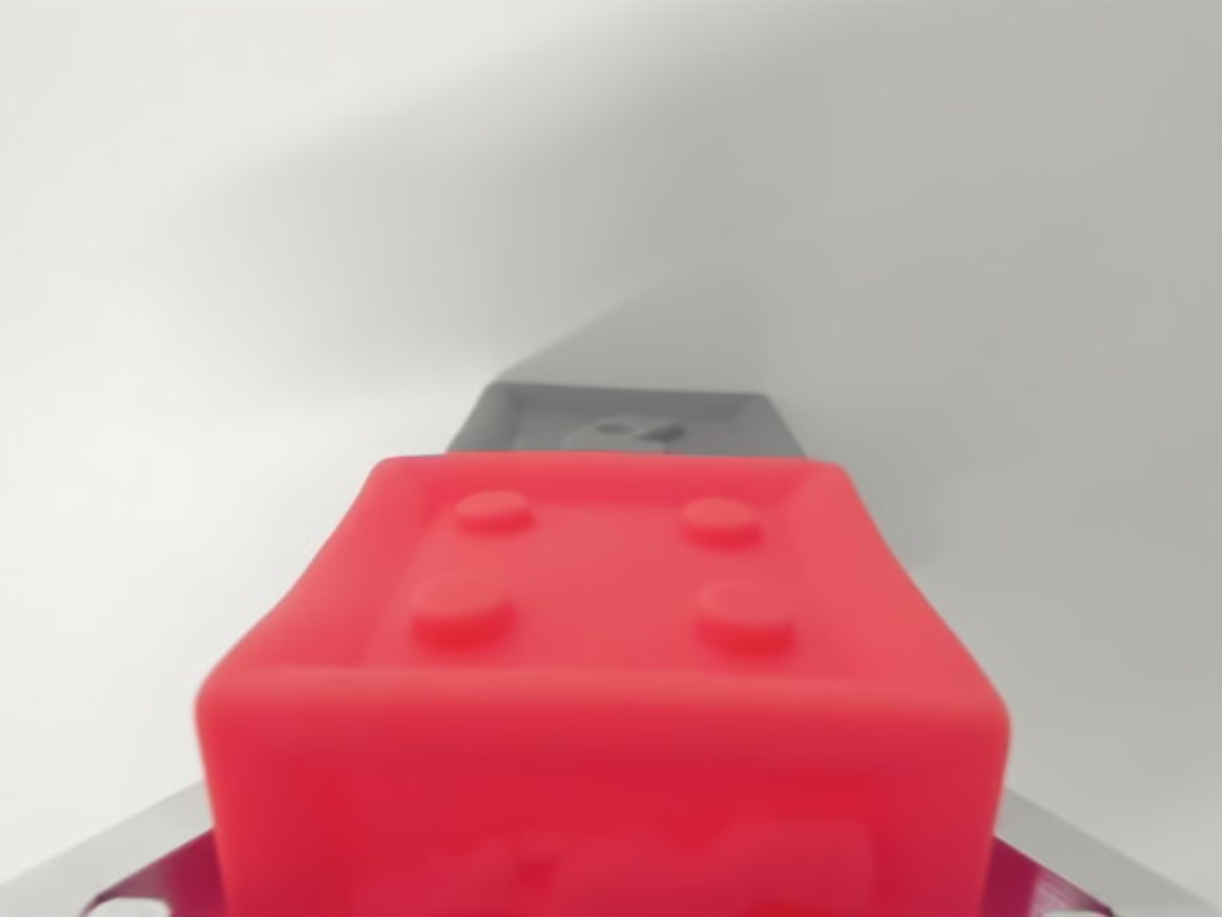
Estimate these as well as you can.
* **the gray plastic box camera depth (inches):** 6.7
